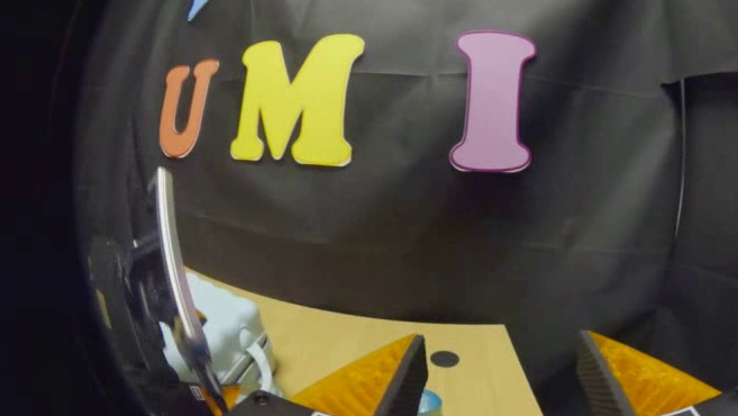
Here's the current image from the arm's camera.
Query: If I'm looking through this camera, how far away is the spot at (261,57)?
(a) 105.1 inches
(b) 31.3 inches
(c) 46.9 inches
(d) 70.2 inches
Result: (b)
Query: If I'm looking through this camera, how far away is the spot at (559,374)?
(a) 269.0 inches
(b) 28.9 inches
(c) 60.8 inches
(d) 127.9 inches
Result: (b)
Query: If I'm looking through this camera, how far away is the spot at (276,224)?
(a) 18.1 inches
(b) 33.2 inches
Result: (b)
Query: If I'm looking through this camera, how far away is the spot at (657,227)?
(a) 36.5 inches
(b) 25.2 inches
Result: (b)
